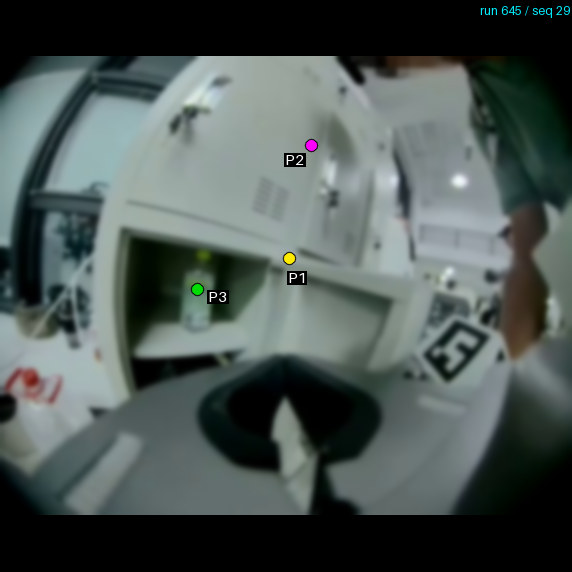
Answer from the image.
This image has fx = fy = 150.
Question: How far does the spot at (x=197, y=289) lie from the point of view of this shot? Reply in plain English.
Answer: The estimated depth of the spot at (x=197, y=289) from the camera is 296mm.

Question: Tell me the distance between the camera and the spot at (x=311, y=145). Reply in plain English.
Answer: The depth of the spot at (x=311, y=145) is 259mm.

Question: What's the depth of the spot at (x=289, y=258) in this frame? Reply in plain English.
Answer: The spot at (x=289, y=258) sits 299mm from the camera.

